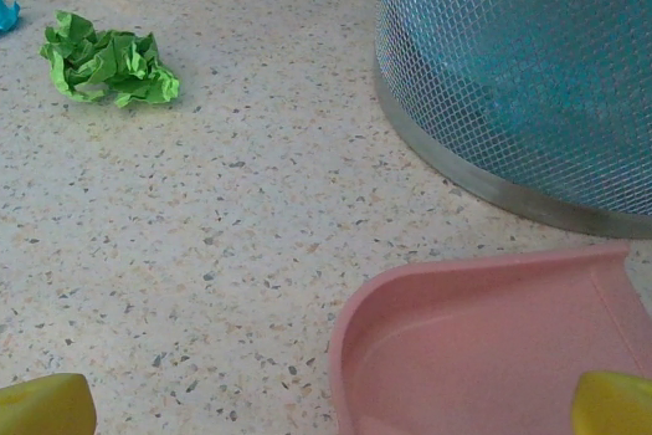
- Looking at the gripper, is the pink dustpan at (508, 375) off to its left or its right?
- Easy: right.
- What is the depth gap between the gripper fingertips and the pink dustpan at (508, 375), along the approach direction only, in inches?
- 2.3 inches ahead.
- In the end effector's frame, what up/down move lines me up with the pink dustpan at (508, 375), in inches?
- Go 2.0 inches down.
